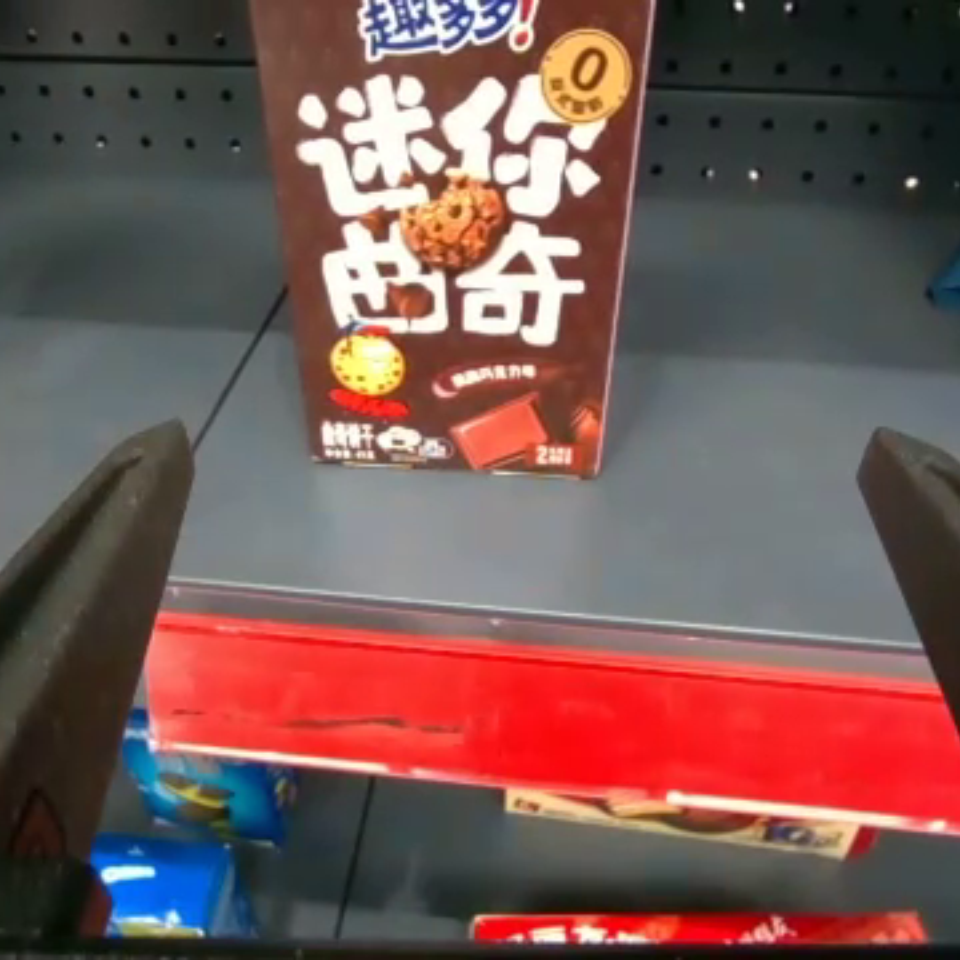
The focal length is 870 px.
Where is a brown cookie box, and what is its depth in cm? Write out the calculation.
Pixel: (452, 228)
Edges: (284, 238), (625, 238)
Apparent size = 625 - 284 = 341 px
Real size ~ 9.6 cm
Distance from the camera = focal length * real size / apparent size = 870 * 9.6 / 341 = 24.5 cm
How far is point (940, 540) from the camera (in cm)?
10.3
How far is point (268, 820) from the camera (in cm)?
63.2
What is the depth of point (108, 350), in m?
0.340
